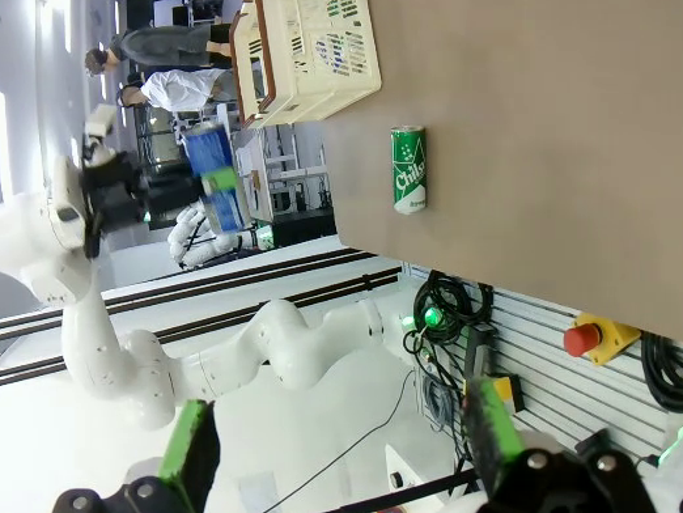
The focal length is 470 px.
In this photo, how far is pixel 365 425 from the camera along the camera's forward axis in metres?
2.059

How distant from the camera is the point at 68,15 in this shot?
176.92 inches

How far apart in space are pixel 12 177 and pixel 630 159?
3977 mm

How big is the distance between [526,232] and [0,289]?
3.358 meters

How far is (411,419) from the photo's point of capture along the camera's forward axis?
2133 mm

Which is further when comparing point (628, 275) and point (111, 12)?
point (111, 12)

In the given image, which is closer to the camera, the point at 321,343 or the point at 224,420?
the point at 321,343

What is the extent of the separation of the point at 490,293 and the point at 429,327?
0.192 meters

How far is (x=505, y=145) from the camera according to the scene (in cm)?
54.0

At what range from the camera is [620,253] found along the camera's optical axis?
0.403 metres

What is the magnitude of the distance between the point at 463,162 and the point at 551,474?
1.908 feet

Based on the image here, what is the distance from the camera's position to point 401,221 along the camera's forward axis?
86.1 centimetres

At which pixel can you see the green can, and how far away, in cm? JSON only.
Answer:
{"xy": [407, 169], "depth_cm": 71.4}

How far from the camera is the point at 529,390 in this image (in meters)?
0.786

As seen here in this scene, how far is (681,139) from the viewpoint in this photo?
310mm

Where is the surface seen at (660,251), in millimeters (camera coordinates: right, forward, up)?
(285, 356, 6)

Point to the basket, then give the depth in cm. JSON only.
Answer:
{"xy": [314, 45], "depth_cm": 75.8}

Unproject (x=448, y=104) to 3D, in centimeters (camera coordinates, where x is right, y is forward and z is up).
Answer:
(15.0, 63.2, 21.6)

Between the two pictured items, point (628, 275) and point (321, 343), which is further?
point (321, 343)
